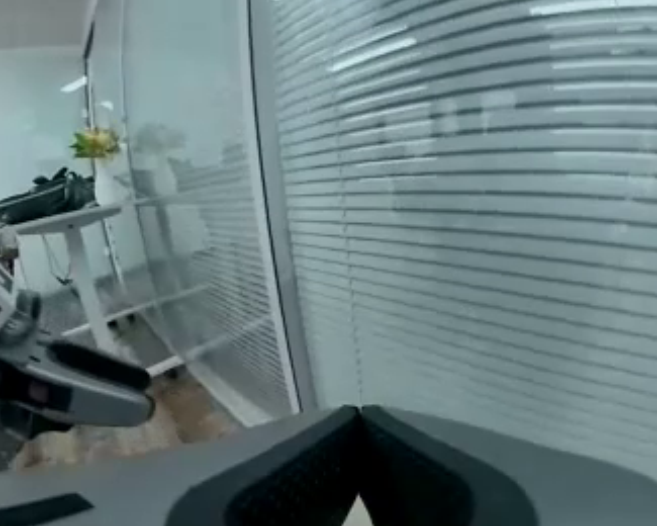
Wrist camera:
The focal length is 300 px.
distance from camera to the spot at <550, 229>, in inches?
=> Estimated at 9.9 inches.
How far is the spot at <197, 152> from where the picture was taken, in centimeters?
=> 67.5 centimeters from the camera.
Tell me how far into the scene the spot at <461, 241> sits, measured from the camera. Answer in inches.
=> 12.8 inches from the camera.
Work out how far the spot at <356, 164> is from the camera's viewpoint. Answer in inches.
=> Roughly 15.7 inches.
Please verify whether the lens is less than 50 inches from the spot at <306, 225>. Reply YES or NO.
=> YES
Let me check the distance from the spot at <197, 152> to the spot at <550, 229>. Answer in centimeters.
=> Roughly 71.4 centimeters in a straight line.
